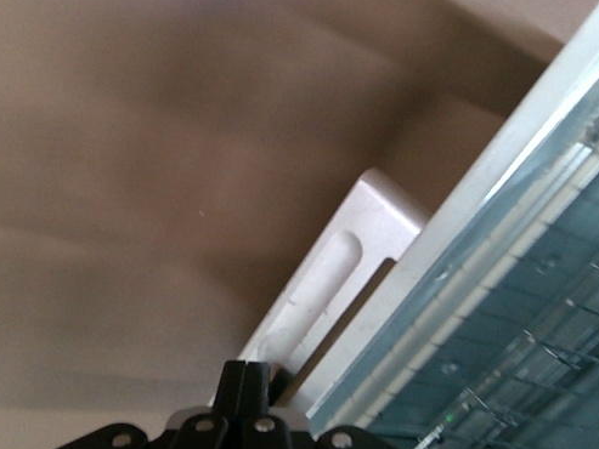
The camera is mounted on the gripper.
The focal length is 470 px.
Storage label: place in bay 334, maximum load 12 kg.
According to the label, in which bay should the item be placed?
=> Bay 334
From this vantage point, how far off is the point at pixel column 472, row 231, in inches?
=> 5.2
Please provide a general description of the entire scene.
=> The photo is a tilted close-up of what appears to be an oven-like appliance, with a pale, silvery handle attached to a framed glass panel and wire racking visible behind the glass. Black gripper parts with visible screws appear at the bottom edge. The rest of the view is a blurred, brownish background.
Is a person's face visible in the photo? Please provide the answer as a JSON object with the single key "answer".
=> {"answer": "no"}
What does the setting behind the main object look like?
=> A blurred, brownish background
